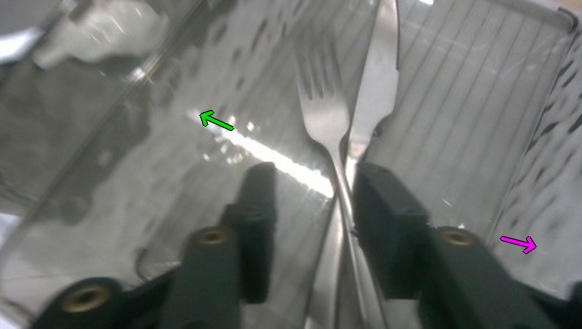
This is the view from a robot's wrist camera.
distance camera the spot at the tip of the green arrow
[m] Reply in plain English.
That's 0.178 meters.
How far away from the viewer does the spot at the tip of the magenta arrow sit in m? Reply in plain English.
0.122 meters.
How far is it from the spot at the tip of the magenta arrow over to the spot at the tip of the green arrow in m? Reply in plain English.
Just about 0.167 meters.
